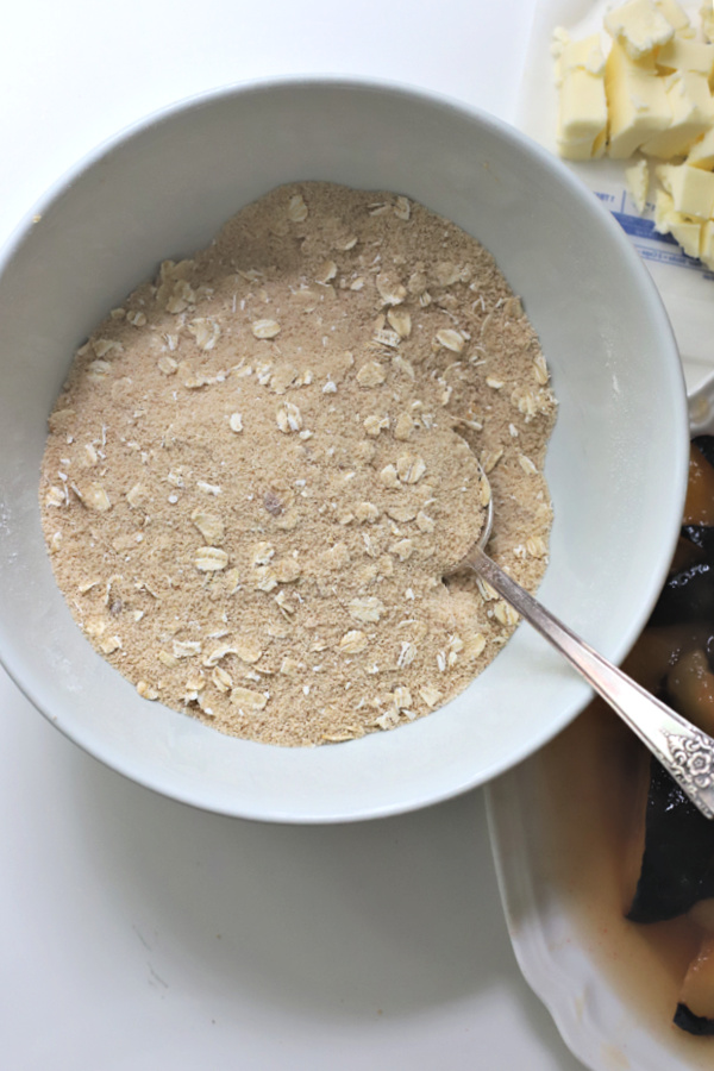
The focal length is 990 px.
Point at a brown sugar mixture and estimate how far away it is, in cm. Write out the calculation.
Location: (302, 468)
Endpoints: (202, 720), (412, 206)
Size in the image = √((412 - 202)² + (720 - 206)²) = 555 px
Physical size ≈ 16.0 cm
Distance from the camera = focal length × physical size / size in the image = 990 × 16.0 / 555 = 28.5 cm
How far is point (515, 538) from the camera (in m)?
0.30
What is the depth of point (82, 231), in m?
0.28
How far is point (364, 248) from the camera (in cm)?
29.5
